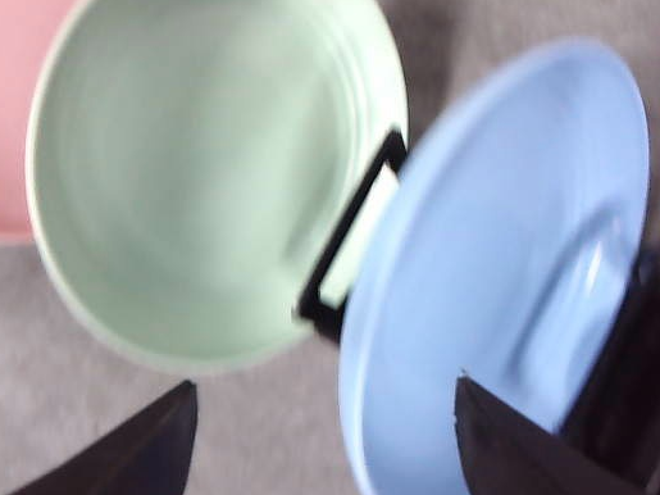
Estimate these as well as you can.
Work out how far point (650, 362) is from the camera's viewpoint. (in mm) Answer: ~298 mm.
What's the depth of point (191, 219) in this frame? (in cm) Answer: ~28.3 cm.
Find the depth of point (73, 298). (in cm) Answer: ~23.0 cm.
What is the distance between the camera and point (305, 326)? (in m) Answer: ~0.316 m.
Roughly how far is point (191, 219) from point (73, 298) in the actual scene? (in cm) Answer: ~7.2 cm.
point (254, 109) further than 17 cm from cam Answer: Yes.
